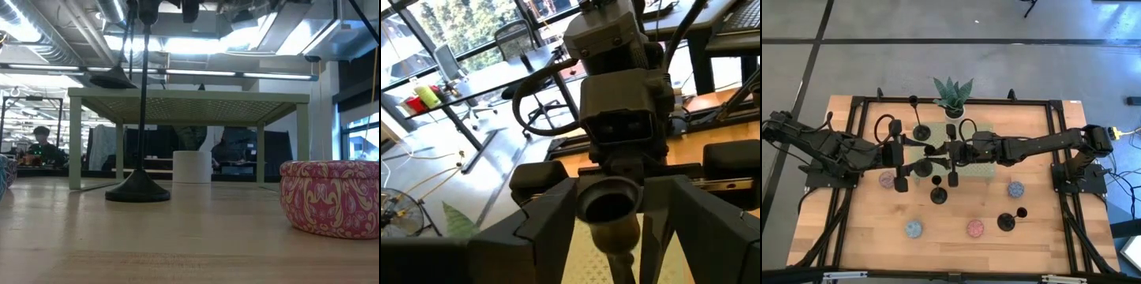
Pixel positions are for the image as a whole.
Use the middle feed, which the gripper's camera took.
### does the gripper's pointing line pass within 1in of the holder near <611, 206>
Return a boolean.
true

